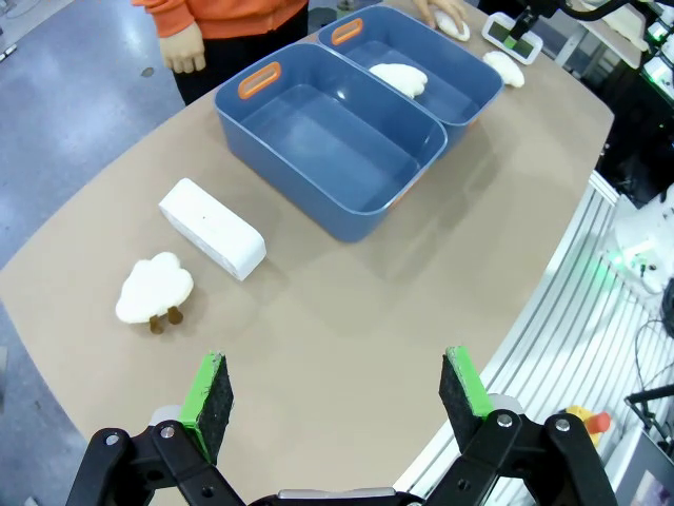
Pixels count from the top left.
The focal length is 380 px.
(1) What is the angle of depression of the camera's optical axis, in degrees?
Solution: 67 degrees
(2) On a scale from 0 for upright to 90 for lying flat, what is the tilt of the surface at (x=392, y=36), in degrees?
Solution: 3 degrees
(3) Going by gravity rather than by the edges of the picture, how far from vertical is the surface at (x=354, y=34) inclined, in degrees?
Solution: 6 degrees
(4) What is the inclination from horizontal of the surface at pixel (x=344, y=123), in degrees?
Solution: 1 degree
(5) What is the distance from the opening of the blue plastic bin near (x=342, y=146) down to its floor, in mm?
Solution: 86 millimetres
